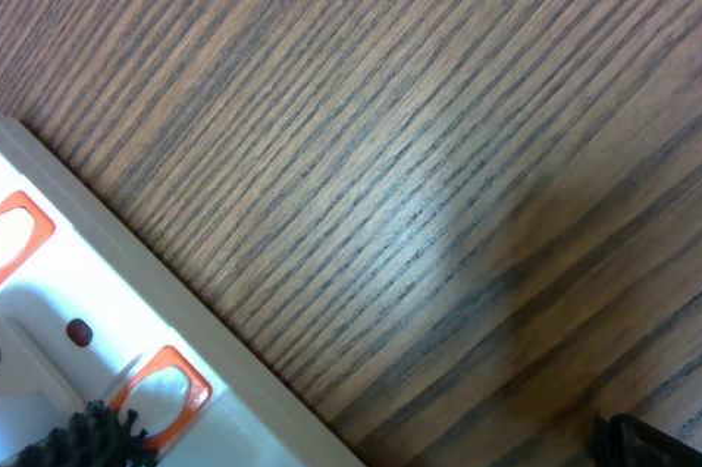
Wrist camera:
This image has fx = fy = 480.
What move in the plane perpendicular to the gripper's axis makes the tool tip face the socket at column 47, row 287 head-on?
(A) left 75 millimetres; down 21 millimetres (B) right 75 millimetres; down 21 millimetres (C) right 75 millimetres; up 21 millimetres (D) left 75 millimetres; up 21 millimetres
D
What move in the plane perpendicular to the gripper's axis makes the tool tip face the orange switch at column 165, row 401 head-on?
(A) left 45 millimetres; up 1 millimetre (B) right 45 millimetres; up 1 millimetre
A
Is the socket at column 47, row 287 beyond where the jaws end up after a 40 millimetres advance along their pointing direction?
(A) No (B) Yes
A
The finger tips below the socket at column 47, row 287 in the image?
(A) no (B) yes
B
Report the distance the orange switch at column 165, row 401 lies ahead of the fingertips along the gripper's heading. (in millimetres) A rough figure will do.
9 millimetres
